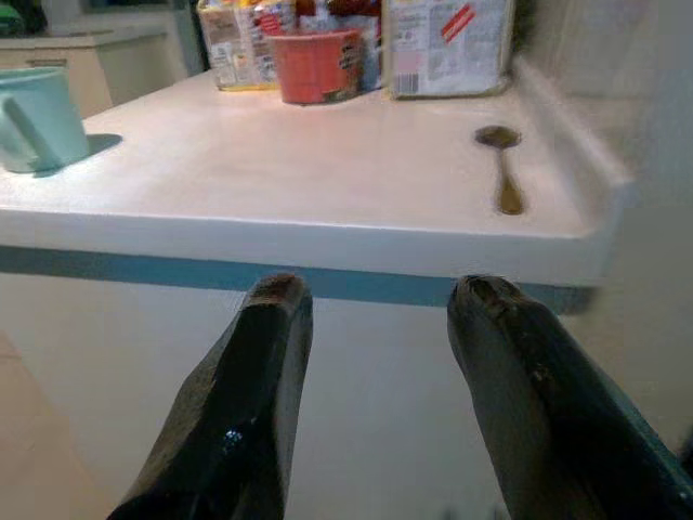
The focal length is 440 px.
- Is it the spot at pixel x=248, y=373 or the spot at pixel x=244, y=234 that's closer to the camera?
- The spot at pixel x=248, y=373.
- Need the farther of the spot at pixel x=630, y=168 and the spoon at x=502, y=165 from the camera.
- The spoon at x=502, y=165.
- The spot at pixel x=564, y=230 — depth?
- Around 24.4 cm.
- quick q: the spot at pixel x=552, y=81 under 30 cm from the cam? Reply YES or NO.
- NO.
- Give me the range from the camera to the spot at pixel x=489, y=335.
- Around 8.0 cm.
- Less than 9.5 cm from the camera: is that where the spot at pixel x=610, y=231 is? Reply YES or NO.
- NO.
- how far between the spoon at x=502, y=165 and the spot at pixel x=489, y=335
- Around 28.1 cm.
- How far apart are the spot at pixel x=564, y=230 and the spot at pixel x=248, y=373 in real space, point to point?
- Around 22.7 cm.
